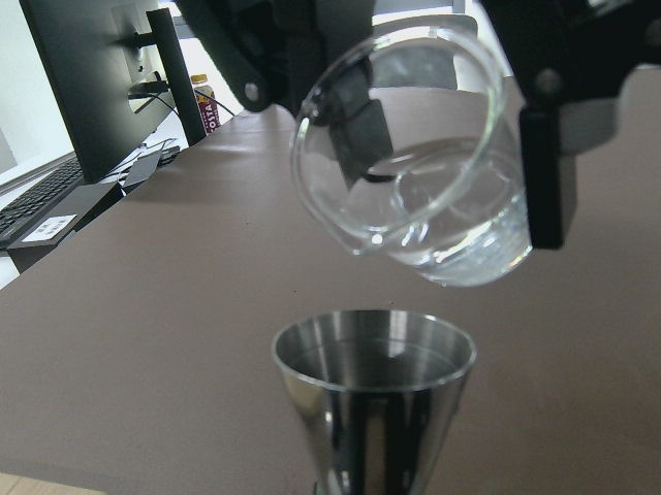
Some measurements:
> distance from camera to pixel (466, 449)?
29 cm
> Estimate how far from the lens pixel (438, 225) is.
11 cm
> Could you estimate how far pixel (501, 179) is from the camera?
11 cm
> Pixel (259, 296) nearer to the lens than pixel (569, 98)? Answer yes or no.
no
